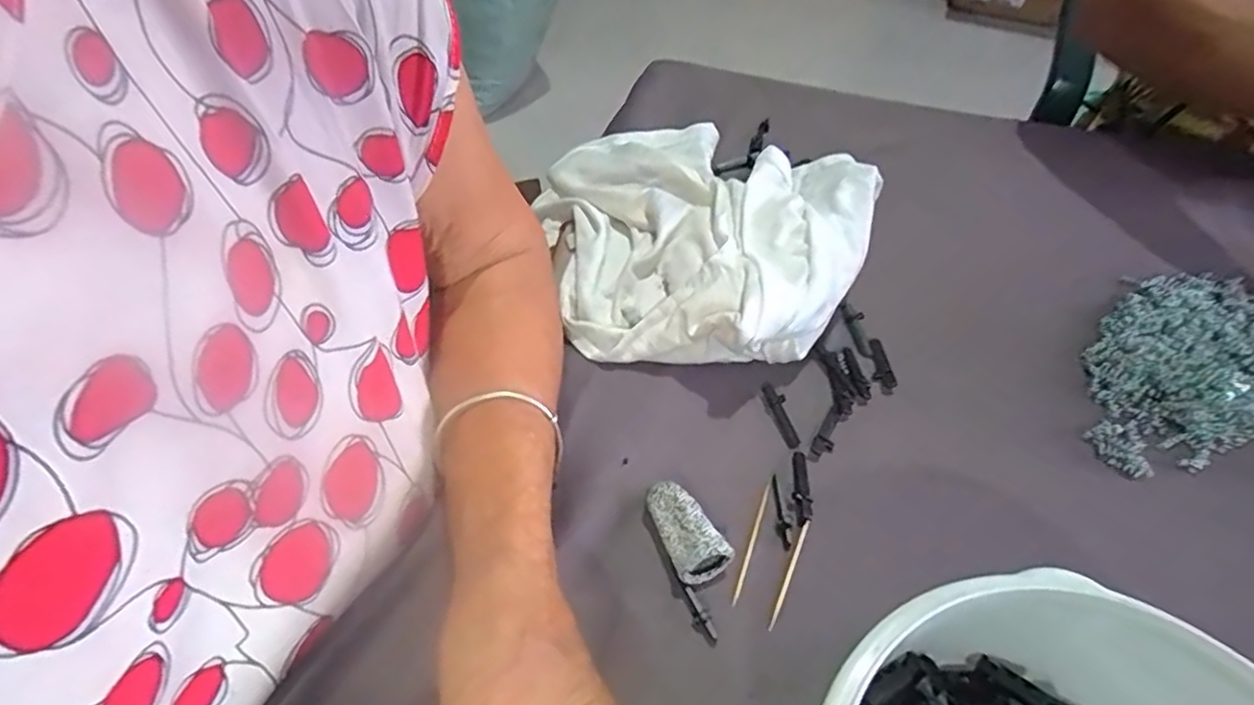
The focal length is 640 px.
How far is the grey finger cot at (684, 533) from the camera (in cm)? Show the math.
Edges: (650, 487), (718, 576)
True size ≈ 5.0 cm
Size in the image = √((718 - 650)² + (576 - 487)²) = 112 px
Depth = focal length · true size / size in the image = 640 · 5.0 / 112 = 28.6 cm
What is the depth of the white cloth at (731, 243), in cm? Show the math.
Edges: (532, 209), (873, 209)
True size ≈ 21.5 cm
Size in the image = 873 - 532 = 341 px
Depth = focal length · true size / size in the image = 640 · 21.5 / 341 = 40.4 cm
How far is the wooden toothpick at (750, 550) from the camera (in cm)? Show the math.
Edges: (771, 477), (732, 607)
True size ≈ 6.2 cm
Size in the image = √((771 - 732)² + (607 - 477)²) = 136 px
Depth = focal length · true size / size in the image = 640 · 6.2 / 136 = 29.2 cm
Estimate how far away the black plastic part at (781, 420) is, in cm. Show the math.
Edges: (768, 383), (794, 449)
True size ≈ 3.7 cm
Size in the image = √((794 - 768)² + (449 - 383)²) = 71 px
Depth = focal length · true size / size in the image = 640 · 3.7 / 71 = 33.4 cm
